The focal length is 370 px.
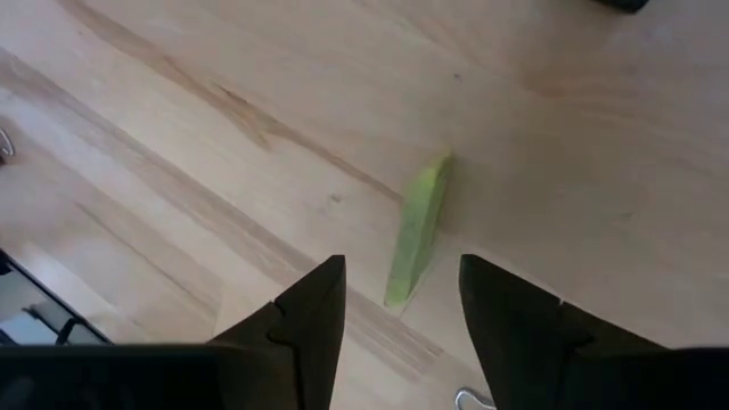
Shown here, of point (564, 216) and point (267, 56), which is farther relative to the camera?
point (267, 56)

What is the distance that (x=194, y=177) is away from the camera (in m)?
0.163

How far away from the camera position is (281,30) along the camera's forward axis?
0.381 feet

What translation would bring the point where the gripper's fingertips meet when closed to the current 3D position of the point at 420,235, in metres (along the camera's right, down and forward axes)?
(0.007, -0.009, 0.009)

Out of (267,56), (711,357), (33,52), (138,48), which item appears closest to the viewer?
(711,357)

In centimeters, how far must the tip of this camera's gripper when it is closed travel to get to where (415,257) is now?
1.6

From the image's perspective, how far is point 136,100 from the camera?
161 millimetres

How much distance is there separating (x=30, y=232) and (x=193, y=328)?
164mm

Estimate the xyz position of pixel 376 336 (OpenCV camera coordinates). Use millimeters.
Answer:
(4, 53, 151)

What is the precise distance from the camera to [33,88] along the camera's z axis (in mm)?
194

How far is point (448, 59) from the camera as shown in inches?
3.85

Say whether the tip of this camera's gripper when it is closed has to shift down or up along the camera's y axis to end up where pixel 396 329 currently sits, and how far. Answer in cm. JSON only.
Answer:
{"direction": "down", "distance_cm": 3.0}

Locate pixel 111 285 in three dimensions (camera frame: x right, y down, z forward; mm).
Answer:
(-170, 53, 243)

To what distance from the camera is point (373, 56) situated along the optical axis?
10.7 cm

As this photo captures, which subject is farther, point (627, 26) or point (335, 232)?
point (335, 232)

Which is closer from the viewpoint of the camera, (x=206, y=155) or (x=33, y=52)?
(x=206, y=155)

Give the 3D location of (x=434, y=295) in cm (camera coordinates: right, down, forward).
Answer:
(2.4, 3.1, 13.0)

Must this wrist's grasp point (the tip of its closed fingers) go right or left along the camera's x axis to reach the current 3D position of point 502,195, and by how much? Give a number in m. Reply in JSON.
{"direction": "right", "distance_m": 0.029}

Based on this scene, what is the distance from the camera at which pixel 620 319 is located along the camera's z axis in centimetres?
10.4

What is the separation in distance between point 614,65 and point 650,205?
0.116 feet

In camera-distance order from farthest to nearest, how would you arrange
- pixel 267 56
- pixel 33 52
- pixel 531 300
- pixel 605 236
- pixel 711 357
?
pixel 33 52 > pixel 267 56 > pixel 605 236 > pixel 531 300 > pixel 711 357

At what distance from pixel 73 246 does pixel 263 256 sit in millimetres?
174

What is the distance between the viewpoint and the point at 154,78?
0.151 metres

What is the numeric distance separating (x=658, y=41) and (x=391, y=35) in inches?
2.43

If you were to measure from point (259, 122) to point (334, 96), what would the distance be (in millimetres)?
34

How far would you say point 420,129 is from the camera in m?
0.109

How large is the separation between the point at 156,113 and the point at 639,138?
0.173 metres
